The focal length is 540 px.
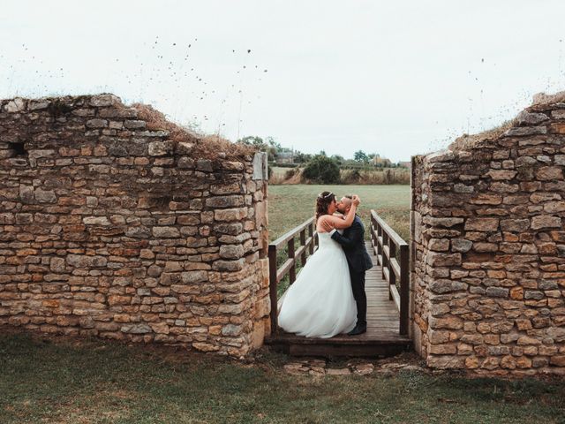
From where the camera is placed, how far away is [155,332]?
642cm

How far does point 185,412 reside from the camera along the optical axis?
198 inches

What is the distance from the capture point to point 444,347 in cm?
599

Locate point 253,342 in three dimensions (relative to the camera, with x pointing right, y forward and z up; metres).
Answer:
(-0.36, 6.82, -1.64)

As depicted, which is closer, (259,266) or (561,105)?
(561,105)

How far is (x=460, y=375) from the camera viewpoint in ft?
19.5

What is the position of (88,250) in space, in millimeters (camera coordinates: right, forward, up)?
(-2321, 6496, -460)

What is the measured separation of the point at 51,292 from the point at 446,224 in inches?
185

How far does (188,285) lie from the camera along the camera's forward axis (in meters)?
6.35

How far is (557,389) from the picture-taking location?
559cm

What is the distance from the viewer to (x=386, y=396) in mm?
5555

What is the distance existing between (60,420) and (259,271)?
3.08 m

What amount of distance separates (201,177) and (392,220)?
12198 millimetres

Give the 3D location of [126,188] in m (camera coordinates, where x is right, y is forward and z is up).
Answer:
(-1.84, 6.40, 0.28)

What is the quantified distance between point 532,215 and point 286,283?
6.93 meters

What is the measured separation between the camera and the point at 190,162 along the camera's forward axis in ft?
20.7

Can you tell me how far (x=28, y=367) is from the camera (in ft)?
19.1

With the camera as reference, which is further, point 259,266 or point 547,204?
point 259,266

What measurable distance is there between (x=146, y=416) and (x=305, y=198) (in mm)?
18827

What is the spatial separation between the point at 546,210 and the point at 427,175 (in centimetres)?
129

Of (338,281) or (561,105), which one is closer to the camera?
(561,105)
